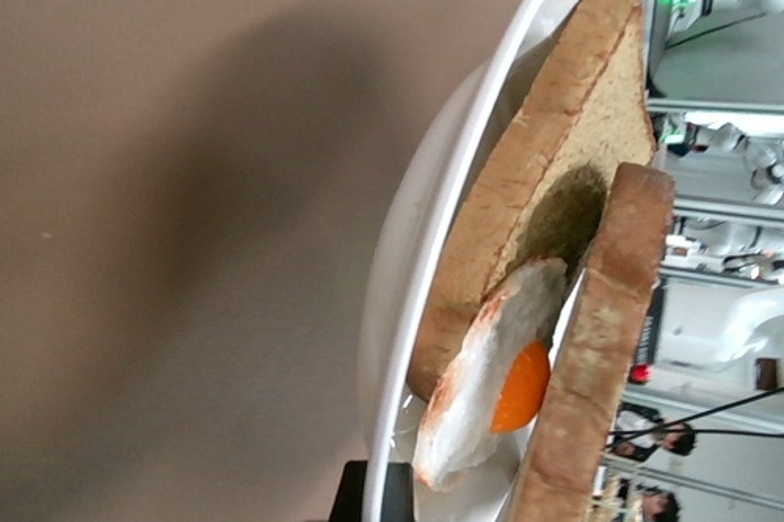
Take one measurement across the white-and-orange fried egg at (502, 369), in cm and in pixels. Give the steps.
Physical span: about 7.7 cm
Edges: (435, 488), (564, 263)
Apparent span = sqrt((564 - 435)^2 + (488 - 263)^2) = 259 px
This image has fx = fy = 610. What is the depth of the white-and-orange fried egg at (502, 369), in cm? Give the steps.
Distance = focal length * physical span / apparent span = 610 * 7.7 / 259 = 18.1 cm
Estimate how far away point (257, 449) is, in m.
0.252
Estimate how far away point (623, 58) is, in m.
0.172
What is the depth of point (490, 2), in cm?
44.1
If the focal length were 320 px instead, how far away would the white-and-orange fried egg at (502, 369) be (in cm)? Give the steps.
Distance = focal length * physical span / apparent span = 320 * 7.7 / 259 = 9.5 cm
